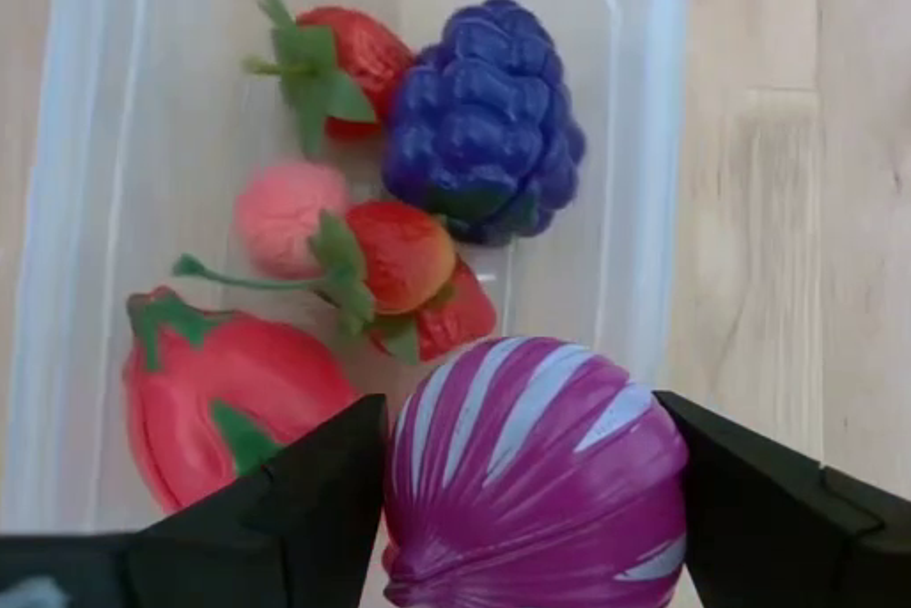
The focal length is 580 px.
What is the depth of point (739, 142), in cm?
18.7
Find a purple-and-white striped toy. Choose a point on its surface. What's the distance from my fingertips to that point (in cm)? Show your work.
Where the fingertips would meet: pixel (517, 418), depth ≈ 10.9 cm
Purple-and-white striped toy: pixel (539, 451), depth ≈ 8.0 cm
Ahead = object depth − fingertip depth = 8.0 − 10.9 = -2.9 cm
Right of the fingertips ≈ 0.0 cm
Down from the fingertips ≈ 0.0 cm
Total distance = √(ahead² + right² + down²) = √((-2.9)² + 0.0² + 0.0²) = 2.9 cm
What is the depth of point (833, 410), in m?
0.191
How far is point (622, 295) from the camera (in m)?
0.179
